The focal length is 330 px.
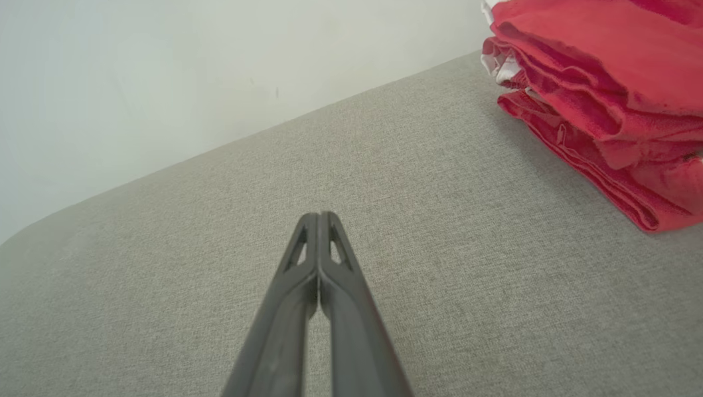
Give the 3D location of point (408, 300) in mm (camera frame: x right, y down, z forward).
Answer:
(32, 57, 183)

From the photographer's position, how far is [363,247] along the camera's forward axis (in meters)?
0.22

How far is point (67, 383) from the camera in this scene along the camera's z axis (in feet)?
0.69

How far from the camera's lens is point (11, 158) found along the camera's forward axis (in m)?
0.63

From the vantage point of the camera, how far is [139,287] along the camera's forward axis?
0.26 m

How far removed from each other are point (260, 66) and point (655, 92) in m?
0.56

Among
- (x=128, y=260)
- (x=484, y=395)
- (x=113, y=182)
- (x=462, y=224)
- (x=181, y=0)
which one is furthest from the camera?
(x=113, y=182)

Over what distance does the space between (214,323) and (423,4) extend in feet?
1.81

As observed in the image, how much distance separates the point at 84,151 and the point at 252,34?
43.7 cm

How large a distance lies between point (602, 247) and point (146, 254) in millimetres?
341

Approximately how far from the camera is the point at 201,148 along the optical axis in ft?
2.14

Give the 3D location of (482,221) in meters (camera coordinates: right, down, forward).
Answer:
(0.081, 0.014, 0.207)

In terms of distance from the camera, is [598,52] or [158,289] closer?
[598,52]

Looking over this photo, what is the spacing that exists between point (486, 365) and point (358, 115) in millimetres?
279

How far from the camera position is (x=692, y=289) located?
0.15m

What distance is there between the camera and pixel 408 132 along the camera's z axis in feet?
1.00

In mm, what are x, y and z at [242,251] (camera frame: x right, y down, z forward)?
(-86, 41, 250)

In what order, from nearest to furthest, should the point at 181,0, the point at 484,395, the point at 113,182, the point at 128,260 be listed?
the point at 484,395, the point at 128,260, the point at 181,0, the point at 113,182

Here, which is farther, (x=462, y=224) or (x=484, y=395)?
(x=462, y=224)

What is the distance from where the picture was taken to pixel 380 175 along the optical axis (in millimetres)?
268

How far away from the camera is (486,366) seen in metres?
0.15

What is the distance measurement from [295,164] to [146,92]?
1.457ft

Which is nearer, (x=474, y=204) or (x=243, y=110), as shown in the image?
(x=474, y=204)
